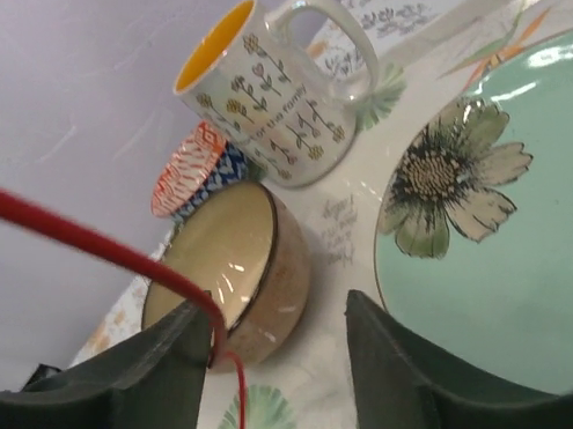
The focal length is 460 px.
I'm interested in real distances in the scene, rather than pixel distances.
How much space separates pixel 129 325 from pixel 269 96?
308mm

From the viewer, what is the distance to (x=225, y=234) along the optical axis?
329 mm

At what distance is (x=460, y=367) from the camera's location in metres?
0.083

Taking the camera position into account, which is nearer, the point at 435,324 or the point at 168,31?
the point at 435,324

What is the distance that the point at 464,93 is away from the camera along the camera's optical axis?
270mm

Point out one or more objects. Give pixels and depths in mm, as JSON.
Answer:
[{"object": "glazed green flowered plate", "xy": [526, 228], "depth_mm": 216}, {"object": "patterned mug", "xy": [272, 88], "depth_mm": 311}, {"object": "brown-rimmed bowl", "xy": [225, 265], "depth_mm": 330}]

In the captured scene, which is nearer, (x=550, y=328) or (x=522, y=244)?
(x=550, y=328)

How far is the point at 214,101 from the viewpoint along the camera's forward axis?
31.1 centimetres

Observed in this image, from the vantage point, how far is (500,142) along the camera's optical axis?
250 millimetres

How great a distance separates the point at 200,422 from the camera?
0.316 metres

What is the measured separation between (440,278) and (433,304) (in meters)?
0.016

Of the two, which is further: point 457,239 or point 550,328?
point 457,239

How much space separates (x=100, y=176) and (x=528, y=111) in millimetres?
437

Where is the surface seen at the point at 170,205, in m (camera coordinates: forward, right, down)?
(0.453, -0.115, -0.009)

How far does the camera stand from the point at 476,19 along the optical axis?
0.337m

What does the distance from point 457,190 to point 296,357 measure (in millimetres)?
140

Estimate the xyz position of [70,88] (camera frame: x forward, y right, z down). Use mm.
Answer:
(480, -227, -132)

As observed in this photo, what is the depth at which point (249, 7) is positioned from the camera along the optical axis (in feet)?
1.081
